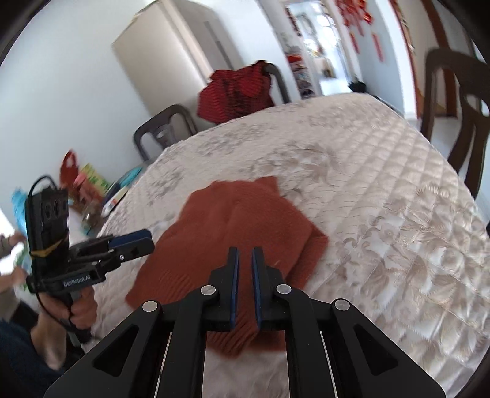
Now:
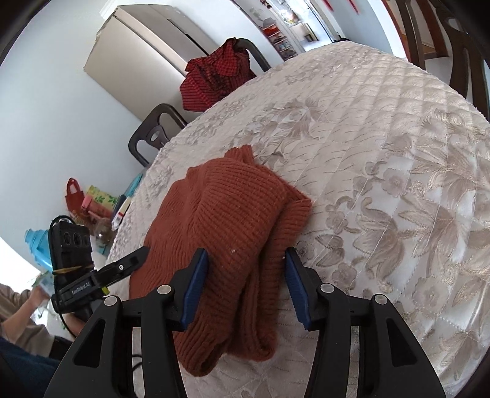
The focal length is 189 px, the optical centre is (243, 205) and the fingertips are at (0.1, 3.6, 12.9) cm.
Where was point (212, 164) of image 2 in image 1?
[242, 186]
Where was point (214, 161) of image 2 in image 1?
[245, 184]
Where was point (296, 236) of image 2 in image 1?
[314, 261]
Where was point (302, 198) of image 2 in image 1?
[320, 233]
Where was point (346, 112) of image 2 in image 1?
[360, 169]
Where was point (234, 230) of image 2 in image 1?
[270, 250]
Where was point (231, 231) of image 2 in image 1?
[267, 250]
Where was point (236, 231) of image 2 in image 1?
[272, 251]
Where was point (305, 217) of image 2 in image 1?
[321, 248]
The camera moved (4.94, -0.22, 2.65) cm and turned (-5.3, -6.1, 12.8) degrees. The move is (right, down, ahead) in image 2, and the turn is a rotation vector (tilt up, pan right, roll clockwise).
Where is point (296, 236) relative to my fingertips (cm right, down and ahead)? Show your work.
Same point in image 1: (314, 261)
Lens distortion: too large to triangulate
Depth by eye ≈ 11.9 cm
Right of the camera = (x - centre x) * depth / focal length = (296 - 243) * 11.9 / 189 = 3.3 cm
Down from the camera = (y - centre y) * depth / focal length = (236 - 205) * 11.9 / 189 = 2.0 cm
From the fingertips = (right, down, depth) - fingertips = (3.3, 2.0, 11.9) - (0.1, 3.6, 12.9) = (3.2, -1.6, -1.0) cm
Would closing now pinch that exact spot? no
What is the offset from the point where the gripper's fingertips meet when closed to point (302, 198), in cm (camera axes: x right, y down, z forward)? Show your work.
Same point in image 1: (320, 233)
Lens distortion: too large to triangulate
Depth by eye ≈ 13.5 cm
Right of the camera ≈ 4.4 cm
Down from the camera ≈ -0.6 cm
From the fingertips = (right, down, depth) - fingertips = (4.4, -0.6, 13.5) - (0.1, 3.6, 12.9) = (4.3, -4.2, 0.6) cm
Would closing now pinch that exact spot? no
